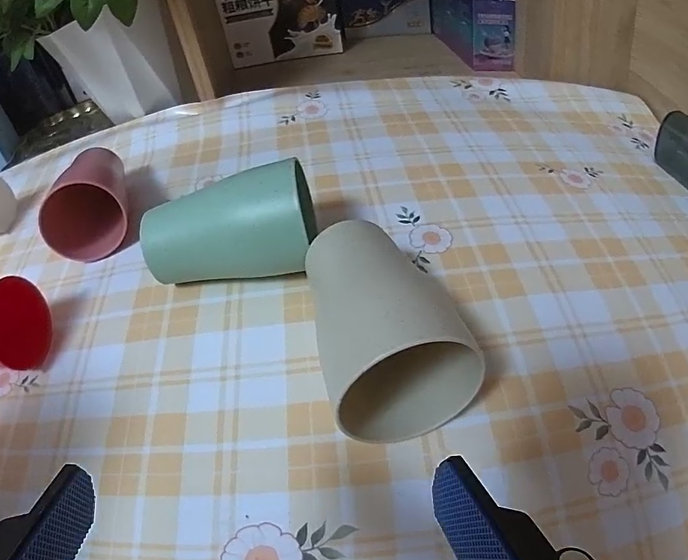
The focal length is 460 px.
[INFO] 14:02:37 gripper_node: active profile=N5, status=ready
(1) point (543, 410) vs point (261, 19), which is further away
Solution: Point (261, 19)
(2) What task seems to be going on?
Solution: Picking up or sorting cups
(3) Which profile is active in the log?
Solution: N5
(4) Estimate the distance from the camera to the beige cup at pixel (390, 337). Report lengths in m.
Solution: 0.184 m
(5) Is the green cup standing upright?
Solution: No, it's on its side
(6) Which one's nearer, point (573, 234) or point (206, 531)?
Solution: Point (206, 531)
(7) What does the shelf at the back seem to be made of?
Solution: Wood
